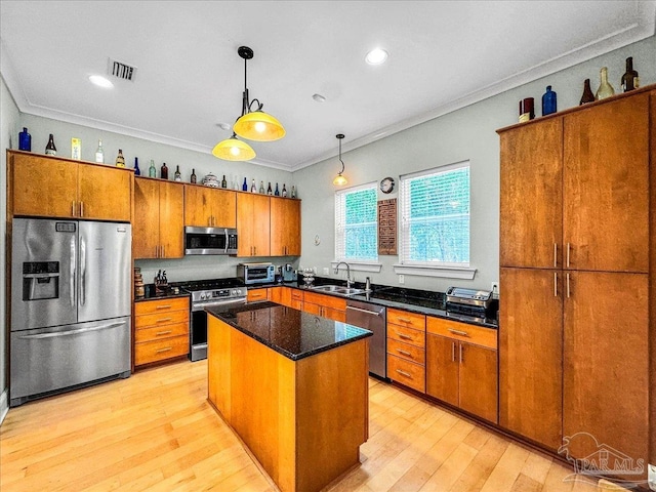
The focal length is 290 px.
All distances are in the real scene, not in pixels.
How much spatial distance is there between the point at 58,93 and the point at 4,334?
7.85ft

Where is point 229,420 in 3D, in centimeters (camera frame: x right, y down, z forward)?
(-81, 143, 238)

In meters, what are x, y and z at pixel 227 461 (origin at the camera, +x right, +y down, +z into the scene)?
(-0.70, 1.49, 2.01)

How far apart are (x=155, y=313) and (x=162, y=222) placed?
1196mm

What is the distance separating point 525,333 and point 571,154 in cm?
130

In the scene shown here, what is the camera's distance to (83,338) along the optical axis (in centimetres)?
304

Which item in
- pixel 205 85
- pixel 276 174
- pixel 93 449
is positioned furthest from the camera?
pixel 276 174

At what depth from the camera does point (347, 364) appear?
1.84 meters

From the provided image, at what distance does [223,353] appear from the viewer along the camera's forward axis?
2.38 m

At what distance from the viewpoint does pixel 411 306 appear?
2.96m

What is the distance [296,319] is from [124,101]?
3.00m

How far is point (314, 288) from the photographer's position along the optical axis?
4.31 m

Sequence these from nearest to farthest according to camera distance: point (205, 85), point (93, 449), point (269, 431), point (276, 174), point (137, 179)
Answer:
point (269, 431) → point (93, 449) → point (205, 85) → point (137, 179) → point (276, 174)

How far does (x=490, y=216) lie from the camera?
288 centimetres

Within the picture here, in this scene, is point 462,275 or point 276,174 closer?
point 462,275

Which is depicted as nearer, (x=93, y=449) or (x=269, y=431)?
(x=269, y=431)

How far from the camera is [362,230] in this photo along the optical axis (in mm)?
4332

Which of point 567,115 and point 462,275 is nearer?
point 567,115

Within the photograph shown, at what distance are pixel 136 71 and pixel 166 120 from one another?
1071 mm

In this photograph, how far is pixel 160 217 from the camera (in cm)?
390

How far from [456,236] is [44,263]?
13.8ft

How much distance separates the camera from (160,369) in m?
3.57

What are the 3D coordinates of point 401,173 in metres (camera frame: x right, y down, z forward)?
(0.94, -0.92, 3.71)
